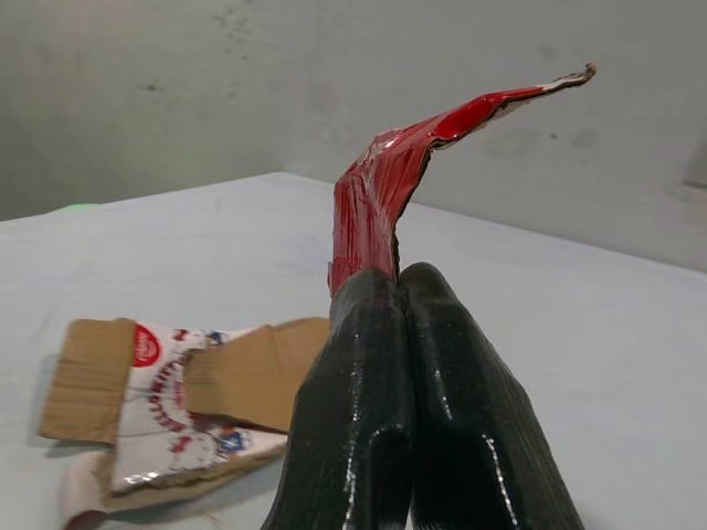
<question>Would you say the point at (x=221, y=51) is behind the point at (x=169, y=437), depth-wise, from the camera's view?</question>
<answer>yes</answer>
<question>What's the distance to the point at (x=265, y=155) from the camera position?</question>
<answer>around 89.6 cm</answer>
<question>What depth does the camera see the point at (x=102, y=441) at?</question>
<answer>around 21.0 cm</answer>
